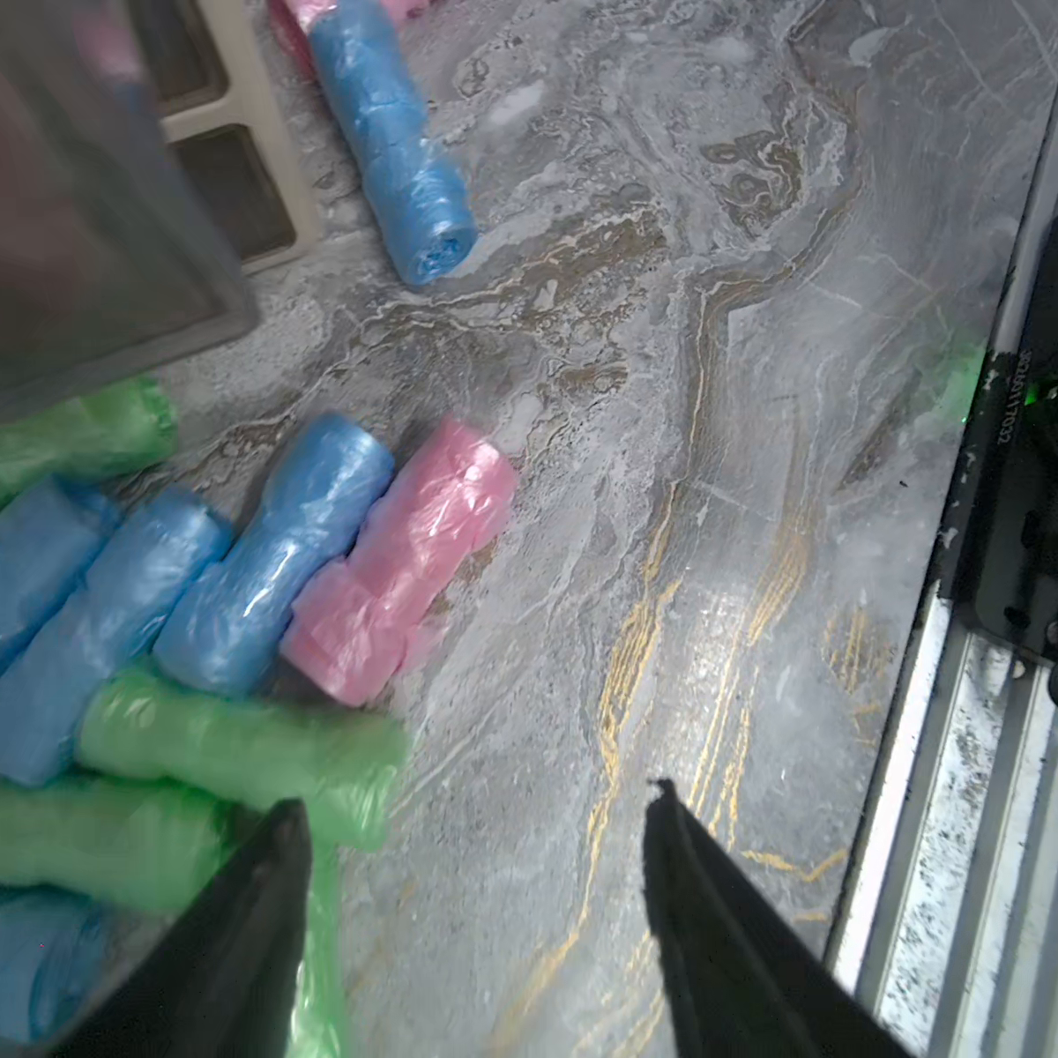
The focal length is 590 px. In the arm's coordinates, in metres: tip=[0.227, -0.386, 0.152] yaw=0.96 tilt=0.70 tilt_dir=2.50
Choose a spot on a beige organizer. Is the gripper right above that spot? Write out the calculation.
Beige organizer: pixel (222, 122)
Going straight down, the gripper lands at: (474, 724)
Gap right in the picture: about -0.082 m
Gap up in the picture: about 0.181 m
Picture right, in the arm's axes = (cos(yaw), sin(yaw)) = (cos(0.96), sin(0.96)) = (0.574, 0.819)
Picture up, in the arm's axes = (-sin(yaw), cos(yaw)) = (-0.819, 0.574)
Move = gap right * picture right + gap up * picture up = -0.082 * (0.574, 0.819) + 0.181 * (-0.819, 0.574) = (-0.195, 0.037) m
Target = tip + move = (0.227, -0.386) + (-0.195, 0.037) = (0.032, -0.349) m
Length of the move = sqrt((-0.195)^2 + 0.037^2) = 0.198 m
Lined up (within 0.02 m)? 0.198 >= 0.02, so no
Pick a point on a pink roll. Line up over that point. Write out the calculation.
Pink roll: pixel (357, 637)
Going straight down, the gripper lands at: (474, 724)
Gap right in the picture: about -0.040 m
Gap up in the picture: about 0.032 m
Picture right, in the arm's axes = (cos(yaw), sin(yaw)) = (cos(0.96), sin(0.96)) = (0.574, 0.819)
Picture up, in the arm's axes = (-sin(yaw), cos(yaw)) = (-0.819, 0.574)
Move = gap right * picture right + gap up * picture up = -0.040 * (0.574, 0.819) + 0.032 * (-0.819, 0.574) = (-0.049, -0.014) m
Target = tip + move = (0.227, -0.386) + (-0.049, -0.014) = (0.178, -0.400) m
Length of the move = sqrt((-0.049)^2 + (-0.014)^2) = 0.051 m
Lined up before the move (within 0.02 m)? 0.051 >= 0.02, so no
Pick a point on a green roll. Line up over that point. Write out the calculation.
Green roll: pixel (263, 755)
Going straight down, the gripper lands at: (474, 724)
Gap right in the picture: about -0.071 m
Gap up in the picture: about -0.005 m
Picture right, in the arm's axes = (cos(yaw), sin(yaw)) = (cos(0.96), sin(0.96)) = (0.574, 0.819)
Picture up, in the arm's axes = (-sin(yaw), cos(yaw)) = (-0.819, 0.574)
Move = gap right * picture right + gap up * picture up = -0.071 * (0.574, 0.819) + (-0.005) * (-0.819, 0.574) = (-0.037, -0.061) m
Target = tip + move = (0.227, -0.386) + (-0.037, -0.061) = (0.190, -0.447) m
Length of the move = sqrt((-0.037)^2 + (-0.061)^2) = 0.071 m
Lined up before the move (within 0.02 m)? 0.071 >= 0.02, so no
